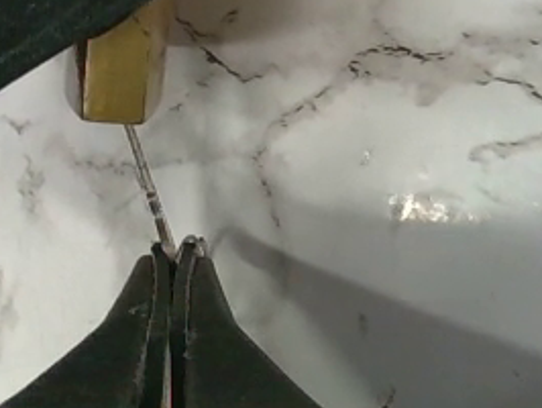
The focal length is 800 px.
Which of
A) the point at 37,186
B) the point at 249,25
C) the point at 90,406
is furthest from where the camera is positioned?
the point at 37,186

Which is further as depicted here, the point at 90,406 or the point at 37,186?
the point at 37,186

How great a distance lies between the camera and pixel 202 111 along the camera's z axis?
0.167 m

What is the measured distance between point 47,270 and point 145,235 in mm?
50

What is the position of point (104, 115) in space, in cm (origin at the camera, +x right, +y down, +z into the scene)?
(-2.3, -1.2, 10.9)

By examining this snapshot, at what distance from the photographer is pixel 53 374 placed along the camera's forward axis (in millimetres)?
92

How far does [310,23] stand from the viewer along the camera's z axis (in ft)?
0.470

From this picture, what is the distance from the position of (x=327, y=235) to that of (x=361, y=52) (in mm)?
34

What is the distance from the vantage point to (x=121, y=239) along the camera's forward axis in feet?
0.638

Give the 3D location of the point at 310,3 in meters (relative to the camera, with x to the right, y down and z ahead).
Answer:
(0.007, -0.036, 0.143)

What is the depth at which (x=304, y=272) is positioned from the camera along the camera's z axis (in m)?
0.152

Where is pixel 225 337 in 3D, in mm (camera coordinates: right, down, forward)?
(-6, 17, 105)

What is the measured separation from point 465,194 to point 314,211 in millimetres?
32

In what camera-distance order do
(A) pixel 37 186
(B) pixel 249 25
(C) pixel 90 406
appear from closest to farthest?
(C) pixel 90 406 < (B) pixel 249 25 < (A) pixel 37 186

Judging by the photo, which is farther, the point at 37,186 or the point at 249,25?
the point at 37,186

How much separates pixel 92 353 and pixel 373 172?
6.0cm

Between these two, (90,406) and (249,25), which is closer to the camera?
(90,406)

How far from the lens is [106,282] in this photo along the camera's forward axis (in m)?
0.201

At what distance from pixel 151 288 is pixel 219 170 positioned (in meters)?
0.045

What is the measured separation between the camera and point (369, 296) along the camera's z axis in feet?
0.464

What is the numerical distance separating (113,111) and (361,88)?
47mm

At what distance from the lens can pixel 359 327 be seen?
0.144m

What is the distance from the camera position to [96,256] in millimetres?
204
